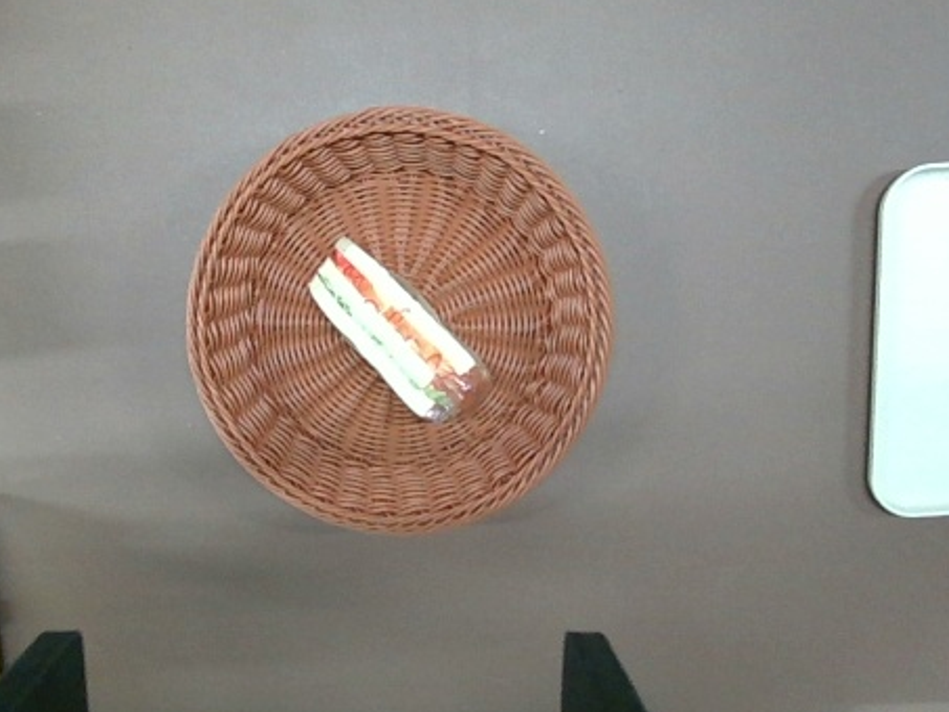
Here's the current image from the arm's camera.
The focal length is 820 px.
breadth of the round reddish-brown basket = 12 inches.
the round reddish-brown basket depth from viewpoint = 23 inches.
